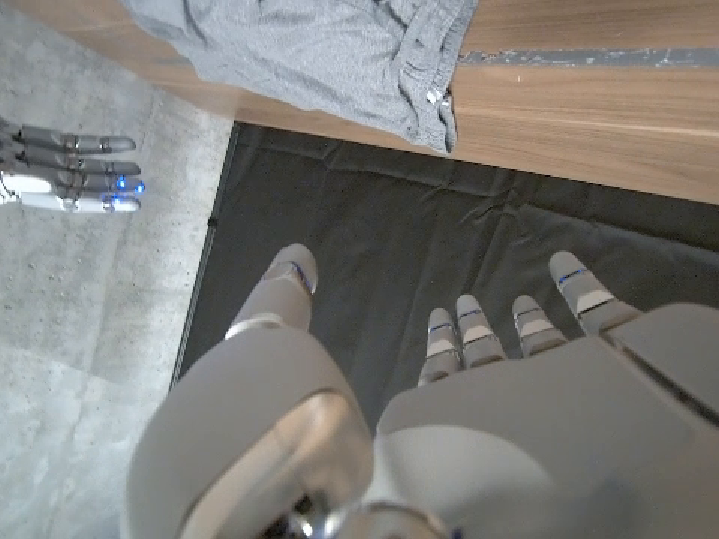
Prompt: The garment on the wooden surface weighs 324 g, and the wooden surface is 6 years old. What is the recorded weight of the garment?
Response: 324 g

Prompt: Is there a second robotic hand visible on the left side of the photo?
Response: Yes, another robotic hand is visible on the left side.

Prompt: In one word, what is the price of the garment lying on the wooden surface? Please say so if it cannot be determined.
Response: Unknown

Prompt: Say the depth of the spot at column 345, row 244.
Response: roughly 26.7 inches

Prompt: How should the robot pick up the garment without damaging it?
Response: It should pinch the fabric gently and lift it slowly, avoiding any sharp pulling.

